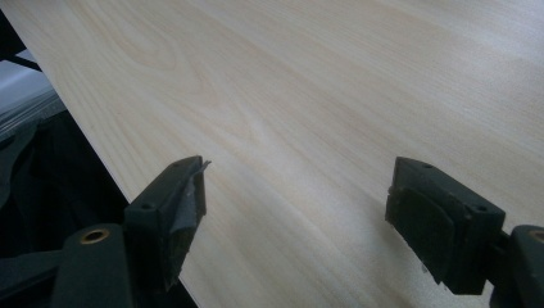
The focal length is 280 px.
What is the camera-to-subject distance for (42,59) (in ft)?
0.64

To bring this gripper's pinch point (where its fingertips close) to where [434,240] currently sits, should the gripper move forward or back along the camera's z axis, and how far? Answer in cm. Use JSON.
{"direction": "back", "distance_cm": 4.0}

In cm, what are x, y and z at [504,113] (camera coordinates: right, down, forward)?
(11.0, -1.9, 13.1)

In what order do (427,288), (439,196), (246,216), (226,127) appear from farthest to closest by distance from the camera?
(226,127) > (246,216) > (427,288) > (439,196)

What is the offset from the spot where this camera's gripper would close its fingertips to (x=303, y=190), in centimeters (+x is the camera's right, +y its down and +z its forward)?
(0.5, 1.0, 1.0)

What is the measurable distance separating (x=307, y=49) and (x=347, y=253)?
11.8cm

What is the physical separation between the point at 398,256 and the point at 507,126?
82 mm

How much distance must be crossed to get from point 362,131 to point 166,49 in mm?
136

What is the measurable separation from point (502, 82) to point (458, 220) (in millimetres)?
116

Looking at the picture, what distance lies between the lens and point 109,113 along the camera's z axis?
0.524ft

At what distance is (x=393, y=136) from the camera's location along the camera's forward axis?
131mm

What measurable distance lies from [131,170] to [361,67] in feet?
0.44

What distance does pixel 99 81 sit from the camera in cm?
17.5

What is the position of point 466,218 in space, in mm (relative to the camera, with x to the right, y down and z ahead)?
(44, 15, 63)

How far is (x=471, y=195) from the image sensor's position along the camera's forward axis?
2.65 inches

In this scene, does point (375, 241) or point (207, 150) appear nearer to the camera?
point (375, 241)

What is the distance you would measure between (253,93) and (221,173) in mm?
51

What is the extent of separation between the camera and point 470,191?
6.9 cm

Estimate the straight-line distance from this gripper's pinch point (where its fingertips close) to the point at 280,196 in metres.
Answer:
0.02

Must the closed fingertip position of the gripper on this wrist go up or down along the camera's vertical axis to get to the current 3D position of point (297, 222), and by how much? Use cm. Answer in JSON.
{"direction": "down", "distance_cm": 2.2}

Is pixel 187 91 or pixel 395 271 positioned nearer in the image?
pixel 395 271

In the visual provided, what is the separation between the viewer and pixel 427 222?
0.243 feet

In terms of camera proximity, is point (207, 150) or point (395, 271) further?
point (207, 150)

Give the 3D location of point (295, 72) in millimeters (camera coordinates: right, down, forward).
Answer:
(14, -47, 159)

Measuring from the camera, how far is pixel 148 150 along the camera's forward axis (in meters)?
0.14

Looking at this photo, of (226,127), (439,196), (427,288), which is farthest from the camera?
(226,127)

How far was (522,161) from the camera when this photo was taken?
0.12 metres
